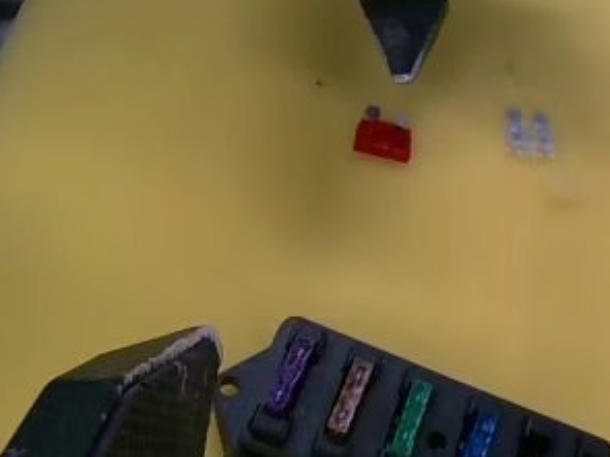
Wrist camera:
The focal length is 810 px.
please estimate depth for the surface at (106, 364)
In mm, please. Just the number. 86
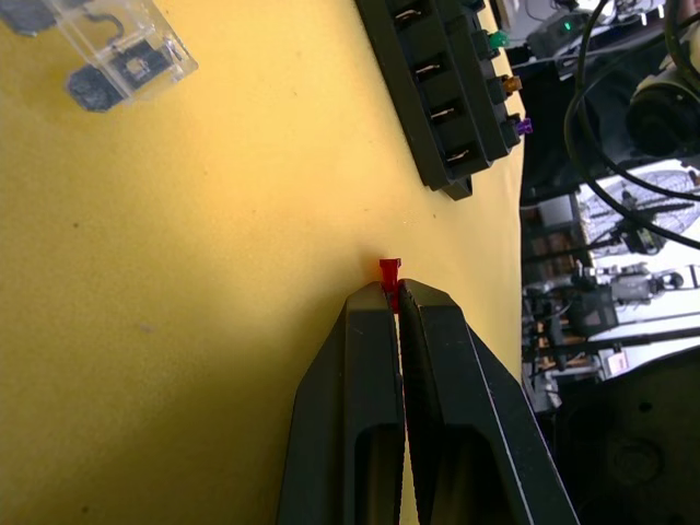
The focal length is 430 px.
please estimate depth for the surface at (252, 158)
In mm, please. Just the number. 82
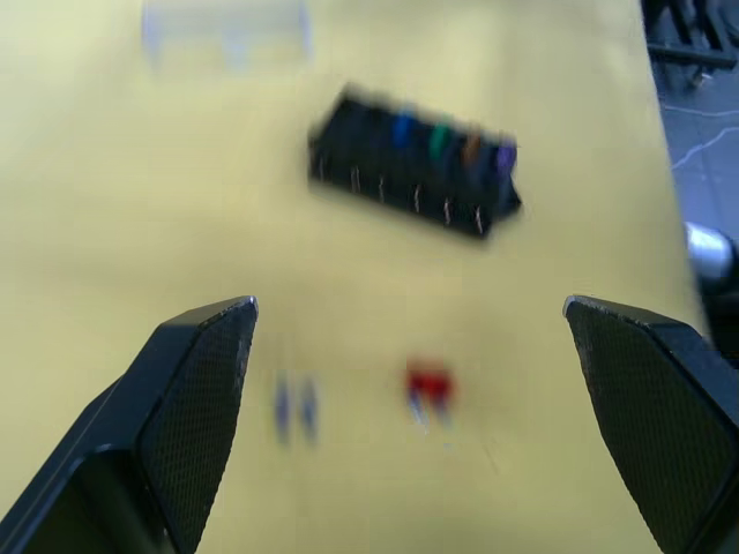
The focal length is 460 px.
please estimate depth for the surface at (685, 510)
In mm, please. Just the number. 64
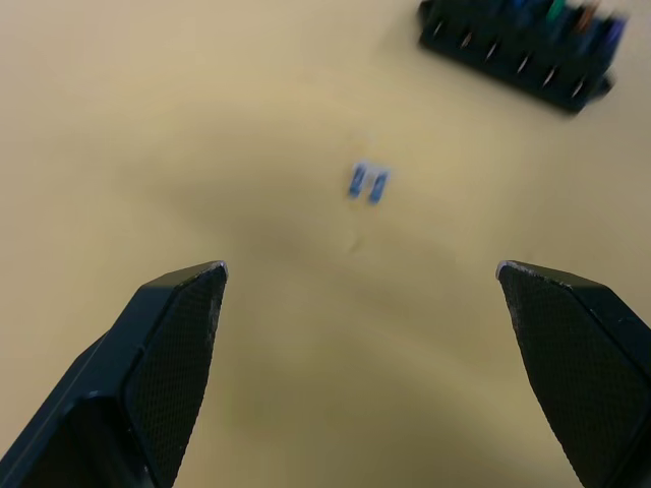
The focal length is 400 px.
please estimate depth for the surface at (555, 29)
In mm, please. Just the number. 196
